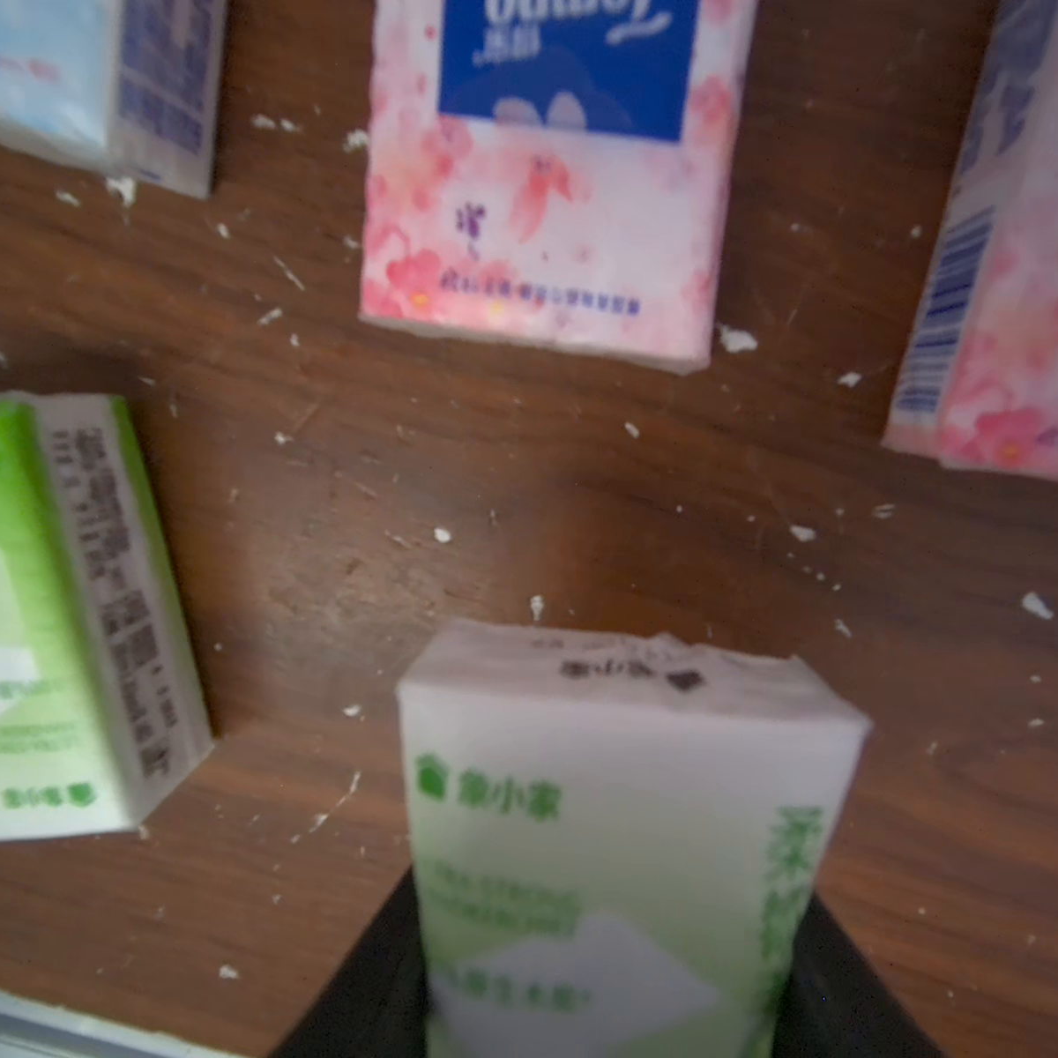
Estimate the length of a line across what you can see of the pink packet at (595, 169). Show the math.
Real span ≈ 5.3 cm
Edges: (372, 140), (727, 187)
Span in the image = √((727 - 372)² + (187 - 140)²) = 358 px
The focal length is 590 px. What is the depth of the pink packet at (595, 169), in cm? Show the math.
Depth = focal length × real span / span in the image = 590 × 5.3 / 358 = 8.7 cm
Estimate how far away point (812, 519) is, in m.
0.12
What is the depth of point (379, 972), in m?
0.07
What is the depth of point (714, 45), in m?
0.08
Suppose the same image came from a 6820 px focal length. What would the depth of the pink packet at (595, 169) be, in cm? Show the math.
Depth = focal length × real span / span in the image = 6820 × 5.3 / 358 = 101.0 cm
